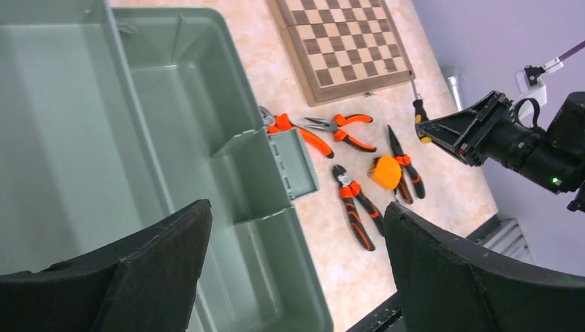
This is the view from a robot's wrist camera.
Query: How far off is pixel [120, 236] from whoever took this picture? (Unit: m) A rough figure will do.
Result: 0.27 m
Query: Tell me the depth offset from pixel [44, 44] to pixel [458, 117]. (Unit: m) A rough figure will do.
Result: 0.20 m
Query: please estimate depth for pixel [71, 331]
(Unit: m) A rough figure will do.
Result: 0.06 m
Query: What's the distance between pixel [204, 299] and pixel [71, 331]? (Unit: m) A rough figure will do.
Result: 0.21 m
